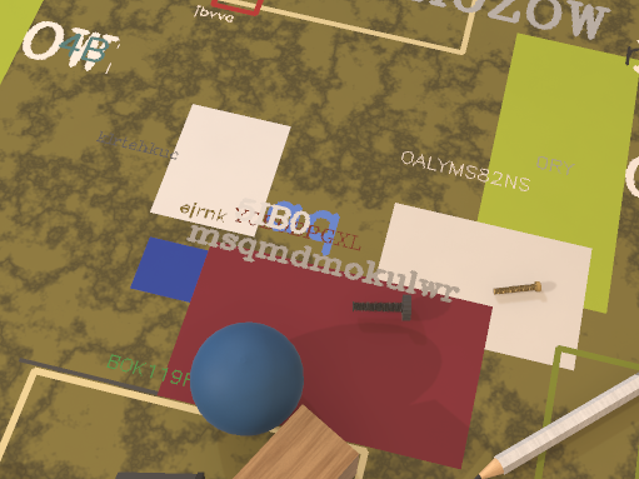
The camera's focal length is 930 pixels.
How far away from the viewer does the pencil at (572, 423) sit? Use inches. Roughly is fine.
19

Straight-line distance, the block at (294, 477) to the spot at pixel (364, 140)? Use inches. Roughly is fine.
9

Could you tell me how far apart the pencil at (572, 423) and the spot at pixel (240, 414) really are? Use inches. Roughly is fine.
7

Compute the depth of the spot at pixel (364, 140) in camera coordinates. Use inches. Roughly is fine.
22

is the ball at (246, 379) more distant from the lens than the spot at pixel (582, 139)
Nope

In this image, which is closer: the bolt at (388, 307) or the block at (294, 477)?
block

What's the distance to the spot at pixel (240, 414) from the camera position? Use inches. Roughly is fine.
18

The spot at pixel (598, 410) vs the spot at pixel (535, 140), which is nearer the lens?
spot at pixel (598, 410)

